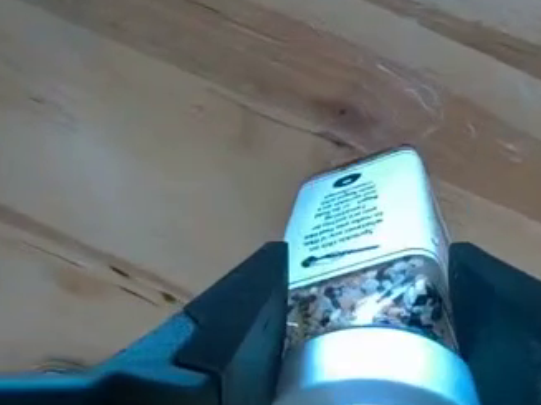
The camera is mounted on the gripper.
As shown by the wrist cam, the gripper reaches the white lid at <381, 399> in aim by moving down.
